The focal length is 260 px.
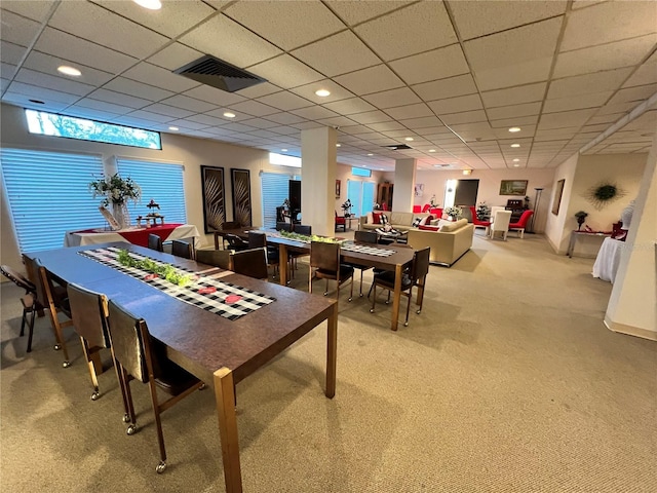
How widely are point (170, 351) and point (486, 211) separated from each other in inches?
465

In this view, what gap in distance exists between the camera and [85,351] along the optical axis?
1753 mm

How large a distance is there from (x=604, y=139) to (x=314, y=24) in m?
5.23

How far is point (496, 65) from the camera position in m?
2.16

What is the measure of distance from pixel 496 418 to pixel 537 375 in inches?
28.6

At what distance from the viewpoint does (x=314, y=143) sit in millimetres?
4711

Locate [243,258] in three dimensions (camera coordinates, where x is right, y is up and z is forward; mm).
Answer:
(-790, -110, 2428)

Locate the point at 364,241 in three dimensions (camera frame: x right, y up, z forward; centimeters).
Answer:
(52, 7, 373)

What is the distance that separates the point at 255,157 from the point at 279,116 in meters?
3.44

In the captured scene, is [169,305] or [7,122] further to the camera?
[7,122]

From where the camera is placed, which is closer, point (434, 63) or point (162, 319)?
point (162, 319)

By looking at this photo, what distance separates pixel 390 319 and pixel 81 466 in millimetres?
2566

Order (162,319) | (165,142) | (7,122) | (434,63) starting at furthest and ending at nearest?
(165,142) > (7,122) > (434,63) > (162,319)

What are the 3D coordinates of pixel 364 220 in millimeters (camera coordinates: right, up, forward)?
(1138, 818, 8133)

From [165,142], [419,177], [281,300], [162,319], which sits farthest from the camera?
[419,177]

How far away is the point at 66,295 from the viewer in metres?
2.31

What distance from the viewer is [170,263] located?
2.45m

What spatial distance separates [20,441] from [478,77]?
13.8 ft

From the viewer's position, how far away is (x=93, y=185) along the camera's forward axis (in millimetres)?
3891

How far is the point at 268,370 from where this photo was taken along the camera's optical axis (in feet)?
6.88

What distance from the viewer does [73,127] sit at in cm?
421

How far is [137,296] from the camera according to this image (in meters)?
1.68
